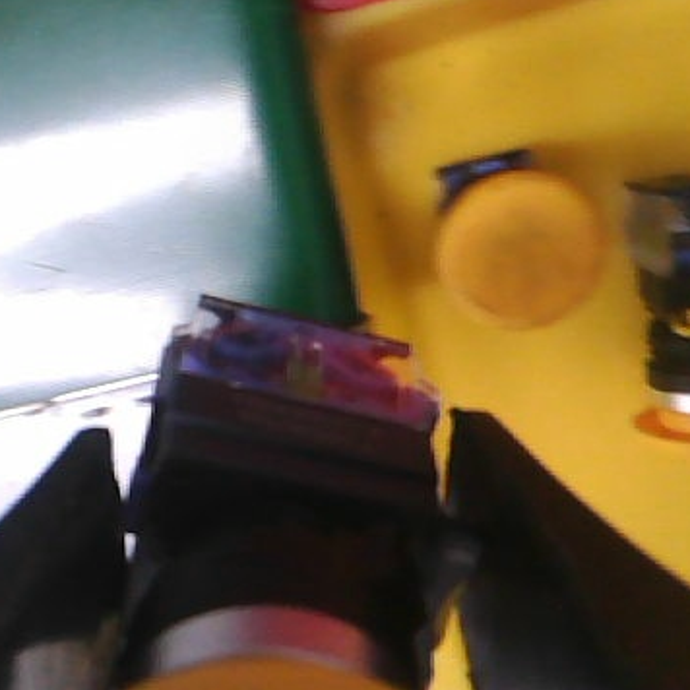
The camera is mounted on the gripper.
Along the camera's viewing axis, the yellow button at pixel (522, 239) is 22.0 cm out.
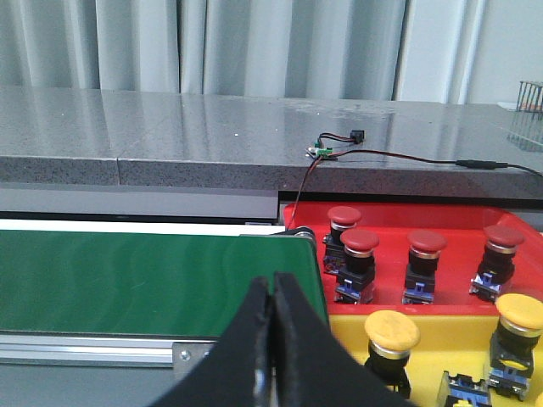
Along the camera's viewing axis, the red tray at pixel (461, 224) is 60.9 cm out.
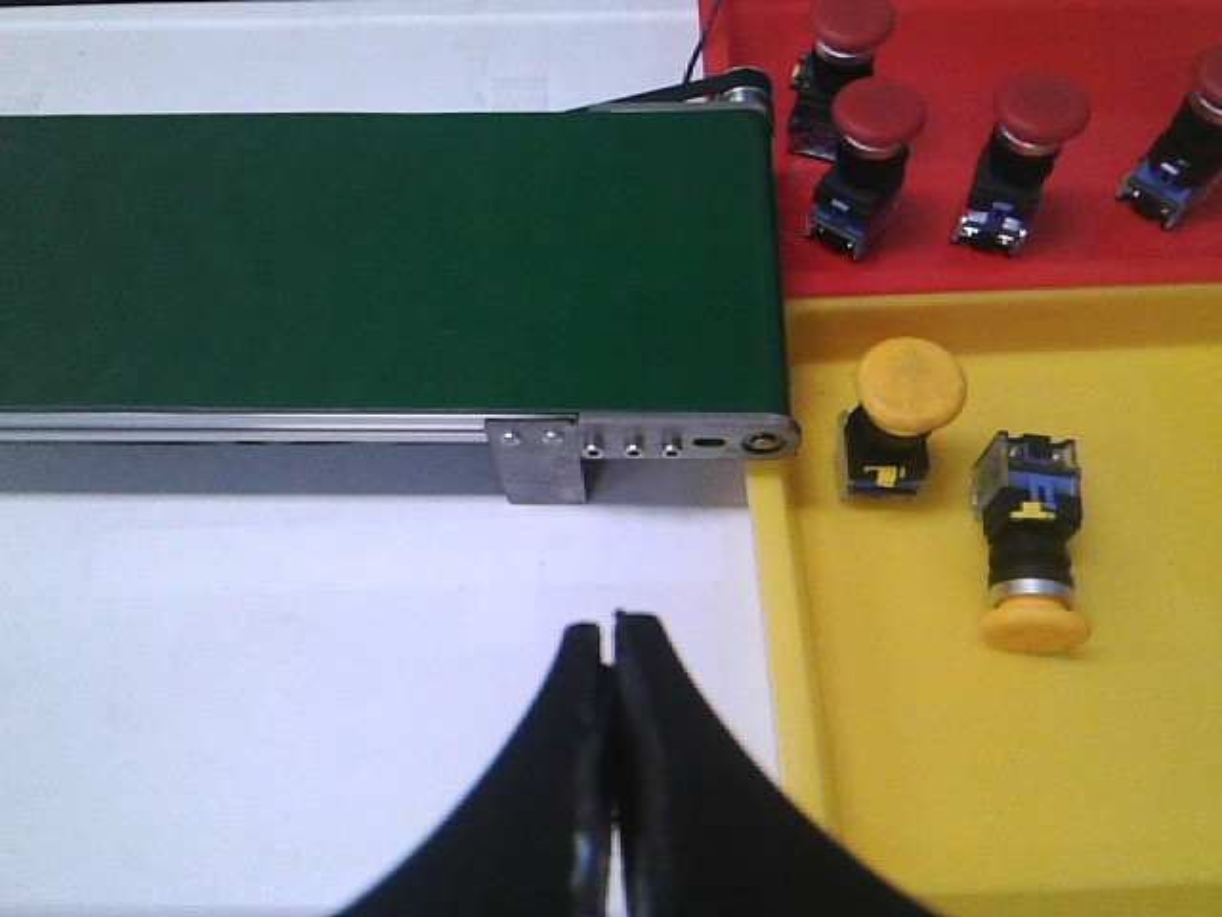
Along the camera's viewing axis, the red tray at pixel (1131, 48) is 51.1 cm out.
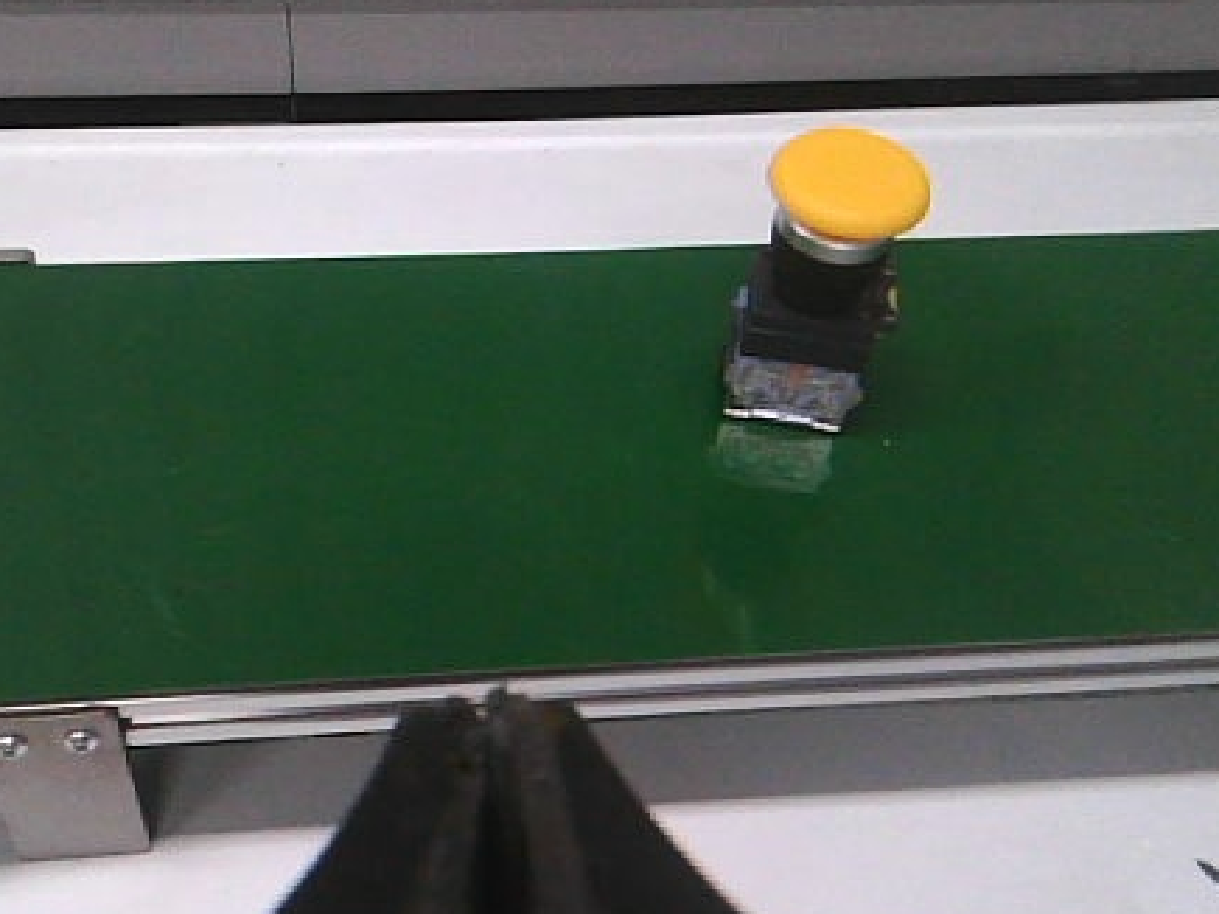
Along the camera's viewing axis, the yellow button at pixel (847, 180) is 34.3 cm out.
